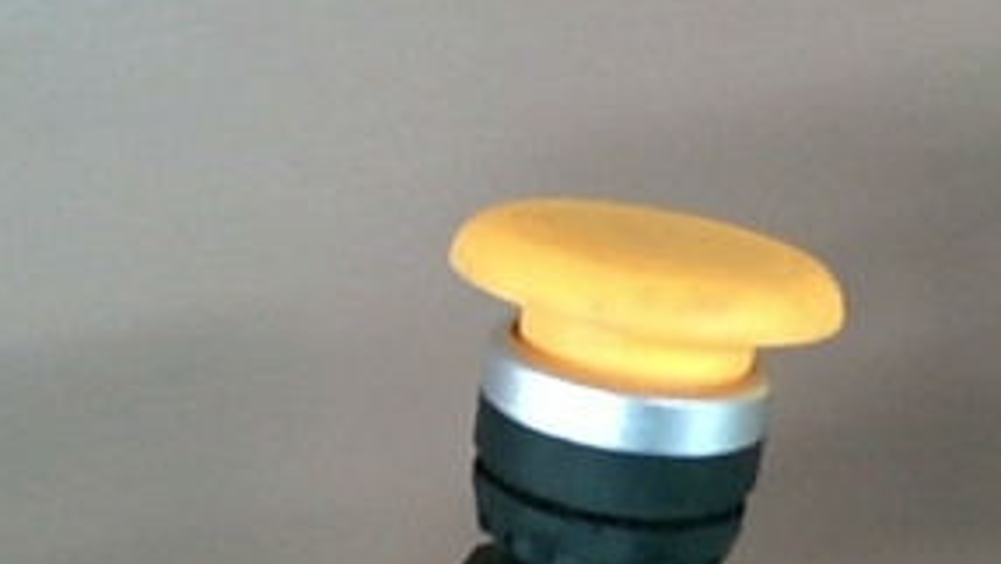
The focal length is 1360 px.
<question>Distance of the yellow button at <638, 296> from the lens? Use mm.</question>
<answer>Roughly 132mm.</answer>
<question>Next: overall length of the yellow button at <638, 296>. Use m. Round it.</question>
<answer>Roughly 0.04m.</answer>
